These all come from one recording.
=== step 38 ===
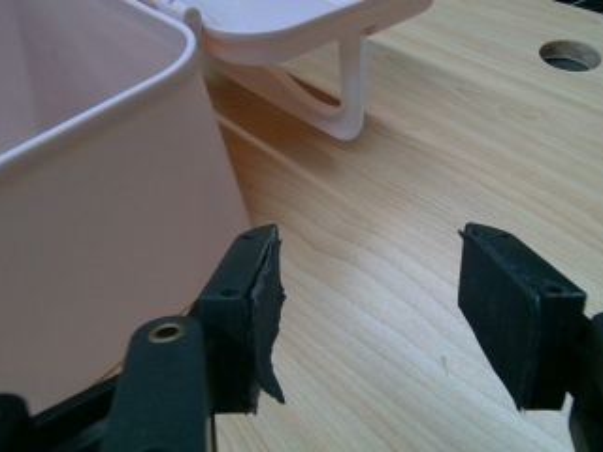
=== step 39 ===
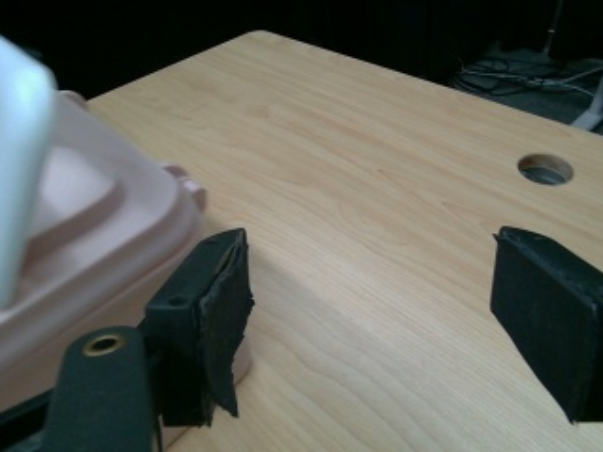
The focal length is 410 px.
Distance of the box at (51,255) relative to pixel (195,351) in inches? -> 4.6 inches
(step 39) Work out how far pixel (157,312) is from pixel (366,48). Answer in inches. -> 67.8 inches
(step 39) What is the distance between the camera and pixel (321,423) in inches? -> 9.4 inches
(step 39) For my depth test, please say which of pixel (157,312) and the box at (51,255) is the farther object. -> The box at (51,255)
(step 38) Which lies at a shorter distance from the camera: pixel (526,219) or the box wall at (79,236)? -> The box wall at (79,236)
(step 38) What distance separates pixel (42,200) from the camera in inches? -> 5.5 inches
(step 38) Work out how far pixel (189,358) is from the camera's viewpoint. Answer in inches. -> 2.5 inches
